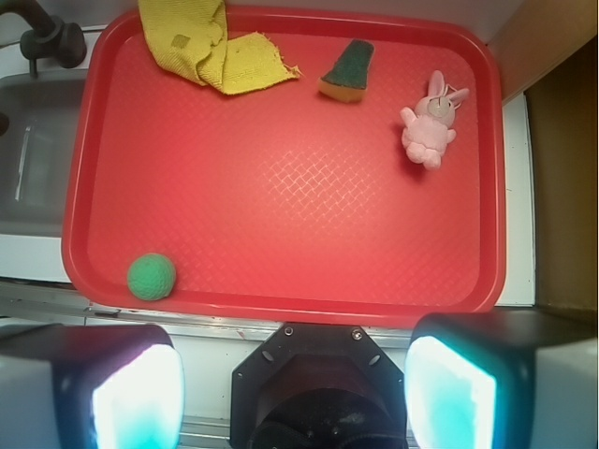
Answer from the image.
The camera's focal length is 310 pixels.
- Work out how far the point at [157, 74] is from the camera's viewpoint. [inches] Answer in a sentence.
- In camera coordinates, the point at [157, 74] has a depth of 11.9 in.
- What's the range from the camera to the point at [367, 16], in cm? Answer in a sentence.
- Along the camera's viewing axis, the point at [367, 16] is 29.9 cm out.
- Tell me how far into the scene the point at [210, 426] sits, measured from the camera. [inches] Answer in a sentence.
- The point at [210, 426] appears at a camera distance of 10.8 in.
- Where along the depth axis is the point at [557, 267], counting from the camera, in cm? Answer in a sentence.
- In camera coordinates, the point at [557, 267] has a depth of 27.2 cm.
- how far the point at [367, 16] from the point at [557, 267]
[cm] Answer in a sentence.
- The distance from the point at [367, 16] to the point at [557, 267] is 30.9 cm.
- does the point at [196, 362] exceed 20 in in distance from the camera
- no
